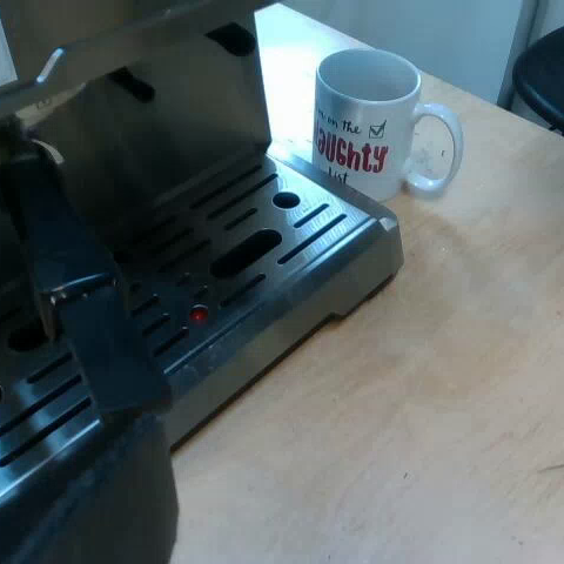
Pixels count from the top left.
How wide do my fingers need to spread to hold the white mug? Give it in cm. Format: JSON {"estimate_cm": 10.9}
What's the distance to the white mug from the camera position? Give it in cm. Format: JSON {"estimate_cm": 51.3}
